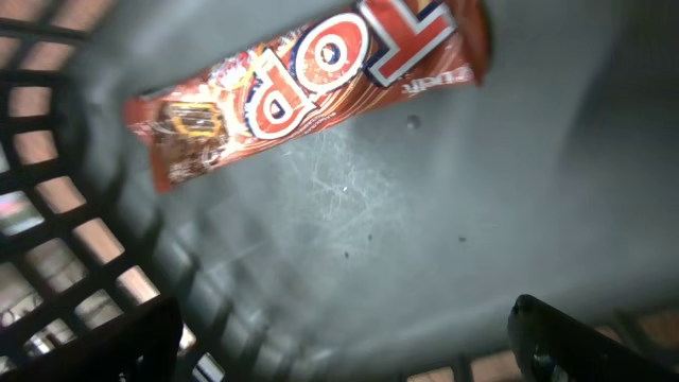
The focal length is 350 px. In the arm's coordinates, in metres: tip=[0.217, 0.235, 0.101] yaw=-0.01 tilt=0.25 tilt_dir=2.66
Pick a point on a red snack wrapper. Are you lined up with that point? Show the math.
Red snack wrapper: pixel (395, 48)
Where the gripper would land: (377, 204)
Gap right in the image ≈ 0.006 m
Gap up in the image ≈ 0.071 m
Image right, in the arm's axes = (cos(yaw), sin(yaw)) = (cos(-0.01), sin(-0.01)) = (1.000, -0.010)
Image up, in the arm's axes = (-sin(yaw), cos(yaw)) = (0.010, 1.000)
Move = gap right × image right + gap up × image up = 0.006 × (1.000, -0.010) + 0.071 × (0.010, 1.000) = (0.007, 0.071) m
Target = tip + move = (0.217, 0.235) + (0.007, 0.071) = (0.224, 0.306) m
Length of the move = √(0.007² + 0.071²) = 0.071 m
Lined up (within 0.02 m)? 0.071 ≥ 0.02, so no
